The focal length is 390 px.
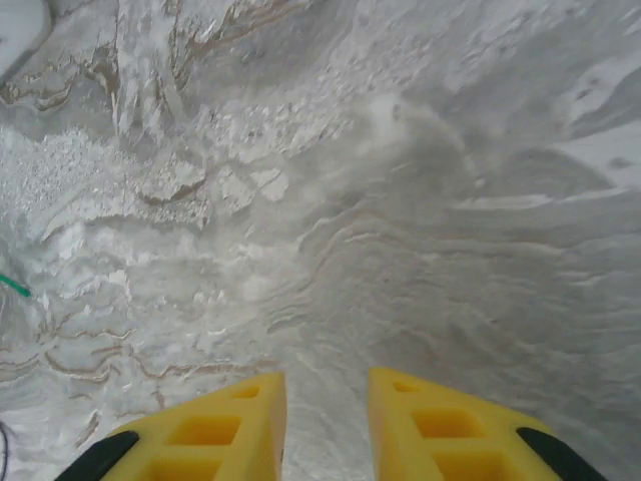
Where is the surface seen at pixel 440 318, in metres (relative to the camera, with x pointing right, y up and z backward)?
(0.034, -0.022, -0.112)

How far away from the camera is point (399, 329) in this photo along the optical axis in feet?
0.387

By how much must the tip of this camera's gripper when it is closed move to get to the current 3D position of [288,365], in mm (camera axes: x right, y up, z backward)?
(-12, -7, -41)

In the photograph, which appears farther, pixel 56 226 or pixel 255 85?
pixel 56 226

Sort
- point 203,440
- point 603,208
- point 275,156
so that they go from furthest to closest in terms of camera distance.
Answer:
point 275,156
point 603,208
point 203,440

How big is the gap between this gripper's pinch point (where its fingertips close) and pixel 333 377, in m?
0.035

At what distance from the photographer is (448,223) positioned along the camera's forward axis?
11.3 centimetres

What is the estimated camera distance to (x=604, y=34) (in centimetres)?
9.8

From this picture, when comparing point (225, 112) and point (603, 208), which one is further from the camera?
point (225, 112)

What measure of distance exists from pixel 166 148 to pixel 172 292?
6.2cm

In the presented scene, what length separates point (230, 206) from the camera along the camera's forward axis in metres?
0.151

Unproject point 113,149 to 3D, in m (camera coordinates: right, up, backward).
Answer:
(-0.100, 0.044, -0.186)

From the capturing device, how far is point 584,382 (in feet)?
0.314

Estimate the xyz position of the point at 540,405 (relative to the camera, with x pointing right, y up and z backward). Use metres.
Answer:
(0.056, -0.042, -0.100)

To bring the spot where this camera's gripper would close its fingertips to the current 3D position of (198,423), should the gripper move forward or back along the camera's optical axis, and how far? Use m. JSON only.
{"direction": "back", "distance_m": 0.021}

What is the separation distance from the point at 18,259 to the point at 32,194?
38 millimetres

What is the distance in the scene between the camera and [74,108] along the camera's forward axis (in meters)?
0.204

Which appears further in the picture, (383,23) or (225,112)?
(225,112)

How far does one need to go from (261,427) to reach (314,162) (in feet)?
0.296

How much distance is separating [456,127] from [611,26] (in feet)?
0.141

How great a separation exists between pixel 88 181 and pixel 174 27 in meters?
0.086

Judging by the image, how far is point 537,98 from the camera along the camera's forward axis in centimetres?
10.4

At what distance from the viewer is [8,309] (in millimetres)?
221

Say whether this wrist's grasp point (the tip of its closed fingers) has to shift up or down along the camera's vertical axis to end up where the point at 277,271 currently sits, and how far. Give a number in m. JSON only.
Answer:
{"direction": "up", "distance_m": 0.025}

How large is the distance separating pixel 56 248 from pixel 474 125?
208 millimetres

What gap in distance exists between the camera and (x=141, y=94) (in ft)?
0.589

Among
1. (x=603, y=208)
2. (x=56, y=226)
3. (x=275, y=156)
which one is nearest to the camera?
(x=603, y=208)
